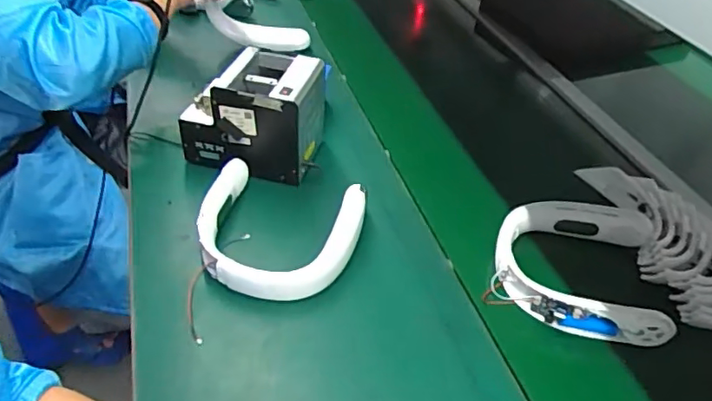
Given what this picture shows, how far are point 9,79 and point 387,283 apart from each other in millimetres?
545

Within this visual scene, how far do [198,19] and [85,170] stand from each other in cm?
41.9

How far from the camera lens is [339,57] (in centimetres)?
123.2

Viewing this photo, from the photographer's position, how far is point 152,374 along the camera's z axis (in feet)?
1.95

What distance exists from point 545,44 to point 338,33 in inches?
21.14

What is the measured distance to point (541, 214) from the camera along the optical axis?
801 millimetres

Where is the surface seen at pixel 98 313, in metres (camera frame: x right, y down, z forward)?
(-0.515, 0.227, 1.125)

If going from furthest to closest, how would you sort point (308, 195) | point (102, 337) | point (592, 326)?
point (102, 337) > point (308, 195) > point (592, 326)

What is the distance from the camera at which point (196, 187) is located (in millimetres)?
811

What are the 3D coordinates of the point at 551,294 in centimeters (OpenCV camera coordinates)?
(23.4, 11.3, 67.3)

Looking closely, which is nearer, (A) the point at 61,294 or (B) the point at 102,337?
(A) the point at 61,294

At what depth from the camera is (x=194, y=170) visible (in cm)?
84.7

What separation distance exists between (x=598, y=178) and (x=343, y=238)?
0.44 m

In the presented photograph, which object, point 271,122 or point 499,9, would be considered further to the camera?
point 499,9

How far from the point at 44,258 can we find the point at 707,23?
1053 millimetres

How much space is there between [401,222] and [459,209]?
7.55 inches

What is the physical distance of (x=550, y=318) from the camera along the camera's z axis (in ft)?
2.24

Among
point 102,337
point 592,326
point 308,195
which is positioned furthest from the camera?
point 102,337

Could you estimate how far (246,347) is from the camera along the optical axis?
0.62 meters

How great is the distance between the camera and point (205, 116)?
826 millimetres

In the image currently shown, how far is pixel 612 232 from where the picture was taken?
0.79 meters

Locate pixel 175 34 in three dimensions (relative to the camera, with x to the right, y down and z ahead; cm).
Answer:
(-38.1, -35.1, 118.7)

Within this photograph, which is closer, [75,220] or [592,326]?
[592,326]
